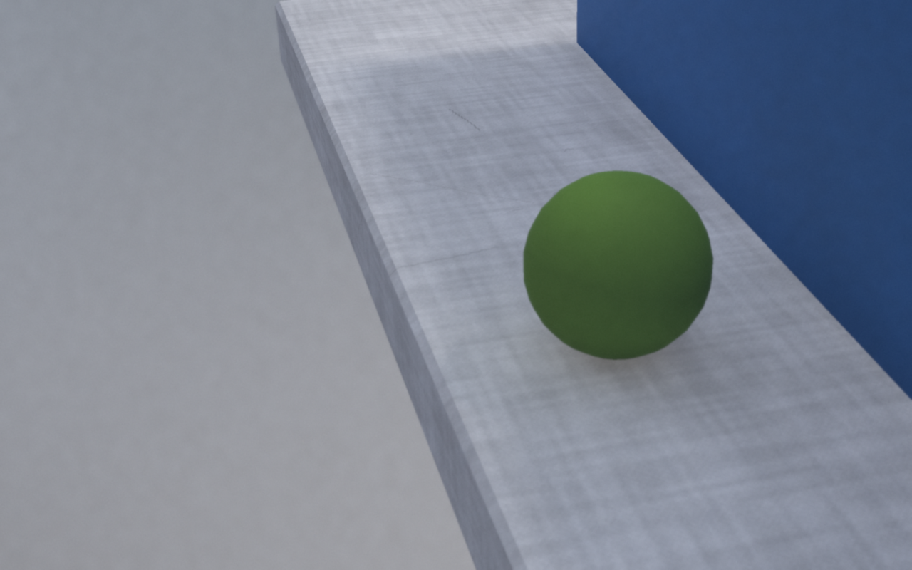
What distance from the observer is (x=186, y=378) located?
6.584ft

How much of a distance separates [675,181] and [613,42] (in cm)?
9.0

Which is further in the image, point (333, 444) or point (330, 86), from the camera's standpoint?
point (333, 444)

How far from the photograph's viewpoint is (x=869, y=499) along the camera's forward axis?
0.24 metres

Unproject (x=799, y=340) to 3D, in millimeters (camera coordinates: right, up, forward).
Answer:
(81, -13, 289)

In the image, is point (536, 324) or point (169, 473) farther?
point (169, 473)

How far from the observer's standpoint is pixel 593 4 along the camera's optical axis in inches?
18.01

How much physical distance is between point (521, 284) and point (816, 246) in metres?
0.07

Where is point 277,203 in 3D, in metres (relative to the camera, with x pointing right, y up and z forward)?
(-0.375, 0.171, 2.584)

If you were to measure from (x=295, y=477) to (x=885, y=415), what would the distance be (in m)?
1.56

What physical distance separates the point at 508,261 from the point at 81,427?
1693 millimetres

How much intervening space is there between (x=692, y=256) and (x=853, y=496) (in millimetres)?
60

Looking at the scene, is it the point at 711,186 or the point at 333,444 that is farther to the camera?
the point at 333,444

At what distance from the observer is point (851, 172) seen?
0.28 metres

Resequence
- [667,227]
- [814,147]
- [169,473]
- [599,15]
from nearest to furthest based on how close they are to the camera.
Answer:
[667,227] < [814,147] < [599,15] < [169,473]

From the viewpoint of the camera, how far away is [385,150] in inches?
15.66

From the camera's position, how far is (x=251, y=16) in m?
3.78

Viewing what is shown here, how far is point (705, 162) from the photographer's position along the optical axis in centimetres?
36.7

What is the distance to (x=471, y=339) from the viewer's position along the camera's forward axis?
0.966ft

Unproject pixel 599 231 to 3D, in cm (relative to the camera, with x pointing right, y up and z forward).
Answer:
(3.0, 1.1, 26.0)

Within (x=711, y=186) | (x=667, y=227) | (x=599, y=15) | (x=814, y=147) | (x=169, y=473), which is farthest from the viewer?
(x=169, y=473)

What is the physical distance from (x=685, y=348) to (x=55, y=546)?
1530mm

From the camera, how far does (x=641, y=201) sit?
0.863 ft
